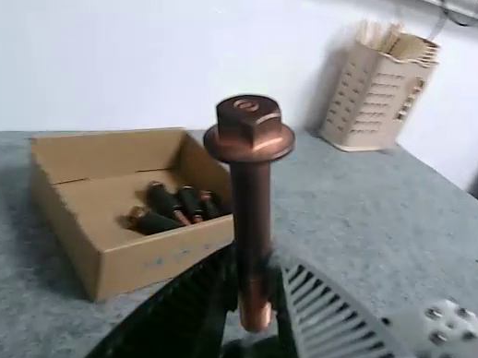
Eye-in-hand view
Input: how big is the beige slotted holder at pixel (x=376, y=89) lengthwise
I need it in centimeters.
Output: Approximately 20.1 cm.
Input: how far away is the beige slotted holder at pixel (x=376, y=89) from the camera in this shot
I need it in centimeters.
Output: 62.2 cm.
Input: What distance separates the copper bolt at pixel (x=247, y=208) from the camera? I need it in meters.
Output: Estimated at 0.110 m.
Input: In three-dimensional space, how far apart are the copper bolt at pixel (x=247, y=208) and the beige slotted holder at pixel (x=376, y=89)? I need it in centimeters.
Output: Approximately 56.1 cm.
